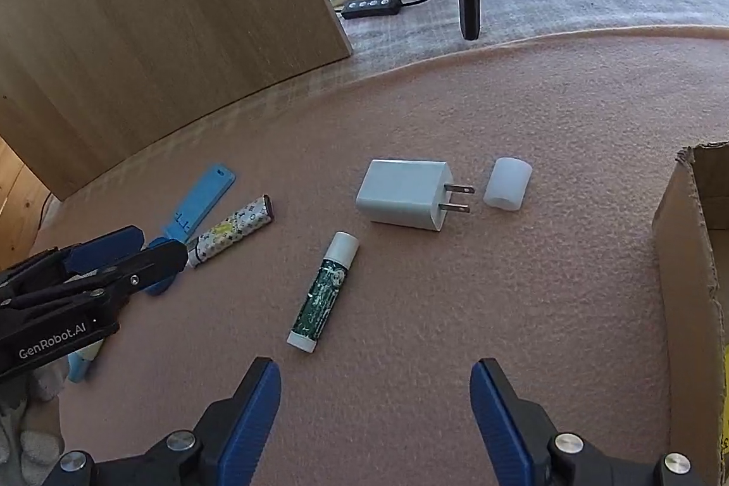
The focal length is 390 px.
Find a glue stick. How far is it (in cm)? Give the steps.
Position in the image: (324, 292)
Opposite edges: (298, 348), (350, 235)
Size in the image = sqrt((350 - 298)**2 + (348 - 235)**2) = 124 px
Physical size ~ 7.0 cm
Distance from the camera = focal length * physical size / size in the image = 390 * 7.0 / 124 = 22.0 cm
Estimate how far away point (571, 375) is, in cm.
16.0
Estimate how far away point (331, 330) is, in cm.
21.8
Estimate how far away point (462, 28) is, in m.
0.28
